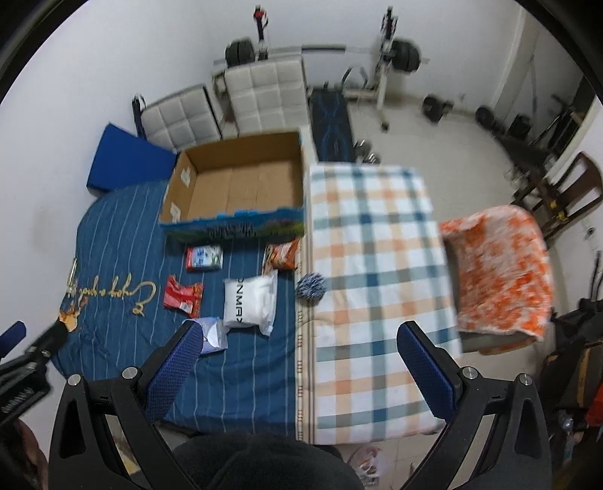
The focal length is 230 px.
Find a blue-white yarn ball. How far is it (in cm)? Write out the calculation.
Location: (312, 287)
Edges: (299, 279), (321, 298)
Apparent size = √((321 − 299)² + (298 − 279)²) = 29 px
Physical size ≈ 5.7 cm
Distance = focal length × physical size / apparent size = 230 × 5.7 / 29 = 45.2 cm
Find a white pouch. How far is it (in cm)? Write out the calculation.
Location: (249, 300)
Edges: (224, 301), (276, 303)
Apparent size = √((276 − 224)² + (303 − 301)²) = 52 px
Physical size ≈ 10.5 cm
Distance = focal length × physical size / apparent size = 230 × 10.5 / 52 = 46.4 cm
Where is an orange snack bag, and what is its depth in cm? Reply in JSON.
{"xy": [282, 255], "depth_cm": 46.5}
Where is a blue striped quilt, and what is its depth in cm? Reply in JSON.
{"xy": [121, 234], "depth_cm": 57.4}
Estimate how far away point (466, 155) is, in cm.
157.5
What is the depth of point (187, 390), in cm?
40.9
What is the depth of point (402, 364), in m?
0.405
